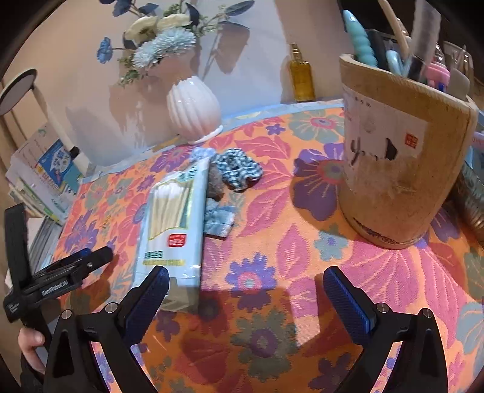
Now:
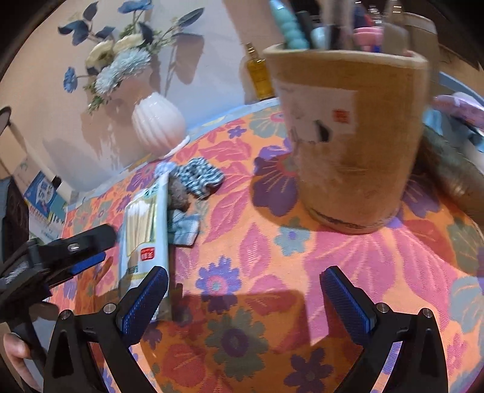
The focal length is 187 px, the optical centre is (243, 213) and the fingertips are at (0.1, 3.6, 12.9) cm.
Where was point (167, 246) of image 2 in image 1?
[202, 235]
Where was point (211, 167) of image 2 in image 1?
[251, 161]
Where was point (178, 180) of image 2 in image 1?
[215, 168]
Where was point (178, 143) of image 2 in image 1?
[211, 131]
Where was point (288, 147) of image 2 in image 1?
[328, 154]
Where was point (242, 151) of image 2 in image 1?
[281, 150]
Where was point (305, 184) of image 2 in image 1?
[354, 194]
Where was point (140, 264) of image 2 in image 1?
[165, 249]
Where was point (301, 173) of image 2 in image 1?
[352, 183]
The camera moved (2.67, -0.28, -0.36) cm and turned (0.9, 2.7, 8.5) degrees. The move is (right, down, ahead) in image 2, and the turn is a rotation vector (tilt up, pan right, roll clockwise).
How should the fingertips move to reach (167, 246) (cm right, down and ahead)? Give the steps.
Same point in image 1: (202, 235)
Lens distortion: too large to triangulate
Depth: about 14.5 cm
Right of the camera: about -6.4 cm
Down from the camera: about 2.7 cm
Offset = (right, down, depth) - fingertips = (-6.4, 2.7, 14.5) - (0.1, 3.6, 12.9) = (-6.5, -0.9, 1.6) cm
Between the fingers? no
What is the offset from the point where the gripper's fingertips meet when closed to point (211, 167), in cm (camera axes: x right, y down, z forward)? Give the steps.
Same point in image 1: (251, 161)
Lens distortion: small
Corrected for the turn = (251, 161) rotated by (-0.9, -2.7, -8.5) degrees = (235, 164)
Disparity in x = 235 - 211 = 24 px
Pixels from centre = 235 - 243 = -8 px
Depth = (focal length * move right - pixels from centre * move ahead) / disparity = (187 * 2.67 - (-8) * (-0.36)) / 24 = (499.29 - 2.88) / 24 = 496.41 / 24 = 20.7 cm
Right of the camera: about -3.7 cm
Down from the camera: about -5.2 cm
Offset = (right, down, depth) - fingertips = (-3.7, -5.2, 20.7) - (0.1, 3.6, 12.9) = (-3.8, -8.8, 7.8) cm
Between the fingers? no
